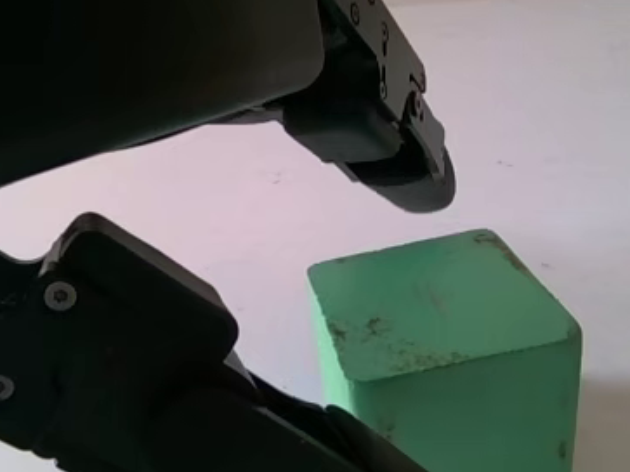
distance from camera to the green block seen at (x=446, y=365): 130 mm.
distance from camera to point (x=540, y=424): 143 mm.
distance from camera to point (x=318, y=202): 294 mm.
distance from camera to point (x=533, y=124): 328 mm.
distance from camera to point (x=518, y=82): 371 mm.
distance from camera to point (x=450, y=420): 138 mm.
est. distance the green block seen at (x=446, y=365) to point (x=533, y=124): 226 mm.
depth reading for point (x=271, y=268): 260 mm.
